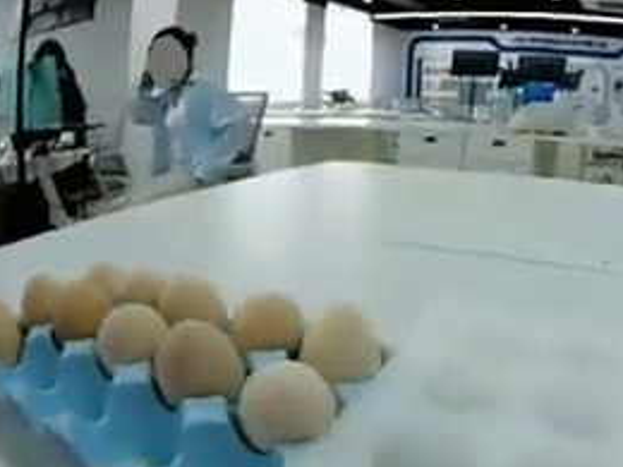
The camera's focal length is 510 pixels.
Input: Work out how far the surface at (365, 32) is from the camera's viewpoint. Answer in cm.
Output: It's about 591.2cm away.
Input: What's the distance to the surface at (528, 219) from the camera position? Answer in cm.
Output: 66.1cm, roughly.
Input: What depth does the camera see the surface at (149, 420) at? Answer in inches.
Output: It's roughly 8.1in from the lens.
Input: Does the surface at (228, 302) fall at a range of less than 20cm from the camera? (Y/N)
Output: N
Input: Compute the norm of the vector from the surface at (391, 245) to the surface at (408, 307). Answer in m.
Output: It comes to 0.176m.
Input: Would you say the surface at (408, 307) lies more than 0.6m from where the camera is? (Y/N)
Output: N
